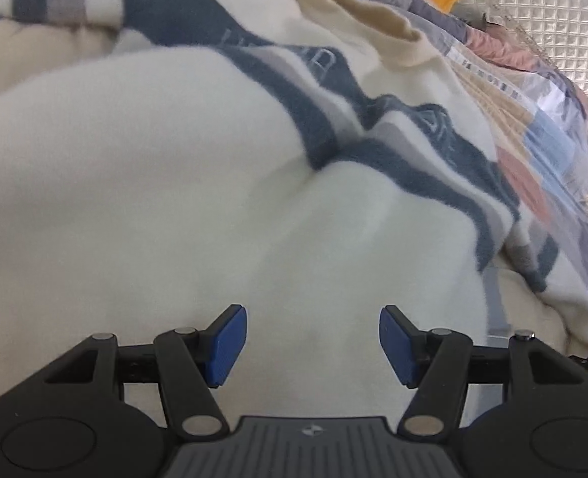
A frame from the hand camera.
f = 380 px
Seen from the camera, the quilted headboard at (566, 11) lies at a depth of 0.789 metres.
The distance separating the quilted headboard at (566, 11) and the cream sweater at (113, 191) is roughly 1.323 metres.
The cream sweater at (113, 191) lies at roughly 0.182 metres from the camera.
